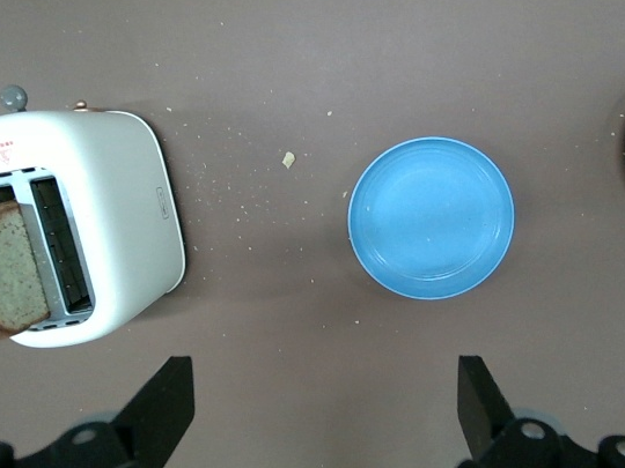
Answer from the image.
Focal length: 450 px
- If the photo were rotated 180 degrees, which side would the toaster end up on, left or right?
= right
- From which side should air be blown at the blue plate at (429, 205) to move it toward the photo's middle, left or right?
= right
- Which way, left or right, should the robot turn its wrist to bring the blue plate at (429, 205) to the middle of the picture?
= right
